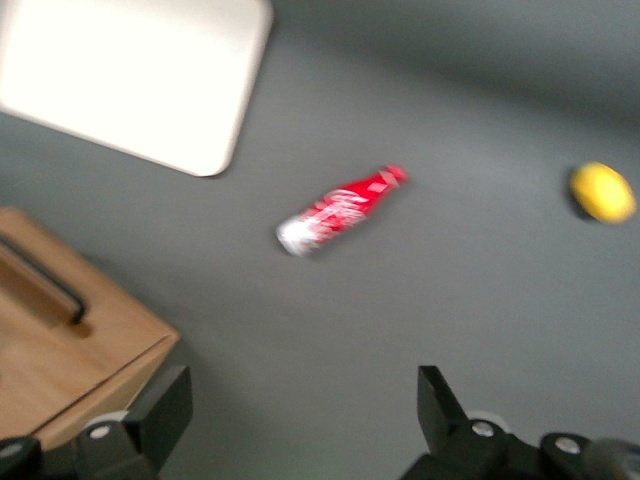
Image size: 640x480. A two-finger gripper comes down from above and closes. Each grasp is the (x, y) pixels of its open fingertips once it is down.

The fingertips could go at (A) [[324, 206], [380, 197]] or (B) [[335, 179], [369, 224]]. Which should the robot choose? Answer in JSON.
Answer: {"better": "B", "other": "too_narrow"}

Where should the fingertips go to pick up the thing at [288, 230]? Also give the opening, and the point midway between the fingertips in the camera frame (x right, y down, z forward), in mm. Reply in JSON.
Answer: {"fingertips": [[331, 186], [358, 228]], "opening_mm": 73, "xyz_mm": [29, -49, 562]}

